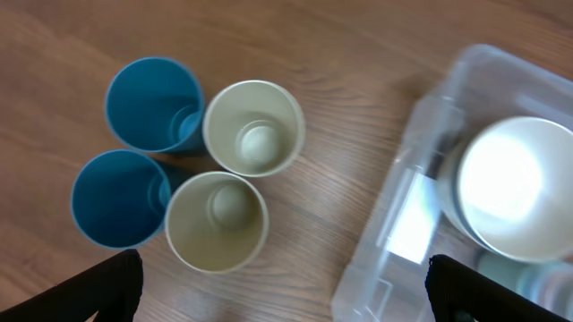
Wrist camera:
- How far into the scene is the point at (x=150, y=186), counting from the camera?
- About 15.4 inches.
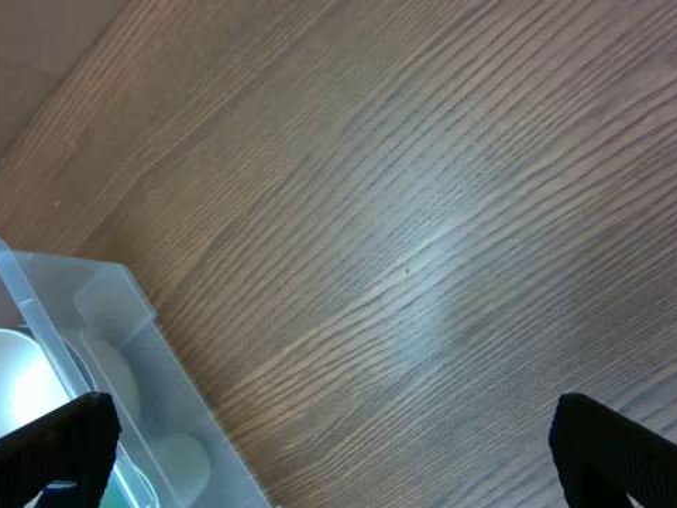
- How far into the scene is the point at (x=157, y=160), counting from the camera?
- About 17.4 inches.
